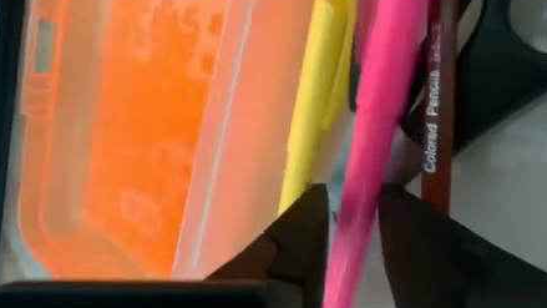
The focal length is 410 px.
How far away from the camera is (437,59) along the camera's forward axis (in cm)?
8.5

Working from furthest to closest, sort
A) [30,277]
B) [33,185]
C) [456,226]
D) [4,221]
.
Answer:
[4,221]
[30,277]
[33,185]
[456,226]

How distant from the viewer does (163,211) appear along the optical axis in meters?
0.199

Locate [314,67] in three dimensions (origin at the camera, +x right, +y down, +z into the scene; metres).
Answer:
(0.012, -0.026, 0.118)

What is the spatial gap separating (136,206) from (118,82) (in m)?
0.066

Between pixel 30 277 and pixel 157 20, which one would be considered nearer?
pixel 157 20

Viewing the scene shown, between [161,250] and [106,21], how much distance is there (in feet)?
0.400

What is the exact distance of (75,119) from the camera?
230 millimetres

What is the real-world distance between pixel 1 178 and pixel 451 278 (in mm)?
511

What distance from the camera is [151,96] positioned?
202mm

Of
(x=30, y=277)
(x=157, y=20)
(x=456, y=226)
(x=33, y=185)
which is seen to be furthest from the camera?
(x=30, y=277)

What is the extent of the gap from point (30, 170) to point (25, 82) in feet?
0.154

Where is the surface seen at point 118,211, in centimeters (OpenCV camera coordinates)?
(-8.3, 3.1, 22.9)

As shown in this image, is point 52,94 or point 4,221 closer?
point 52,94

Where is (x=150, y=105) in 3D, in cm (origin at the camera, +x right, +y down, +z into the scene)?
(-6.0, -2.4, 20.3)

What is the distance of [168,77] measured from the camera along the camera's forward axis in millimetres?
191

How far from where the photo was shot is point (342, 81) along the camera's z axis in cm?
11.9

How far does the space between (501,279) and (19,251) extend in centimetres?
48.6

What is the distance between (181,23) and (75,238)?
0.137 metres

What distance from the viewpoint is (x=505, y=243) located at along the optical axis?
0.315ft

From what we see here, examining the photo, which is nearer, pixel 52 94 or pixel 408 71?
pixel 408 71

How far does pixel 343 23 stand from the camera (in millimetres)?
114

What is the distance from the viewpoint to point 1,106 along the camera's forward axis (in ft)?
1.429
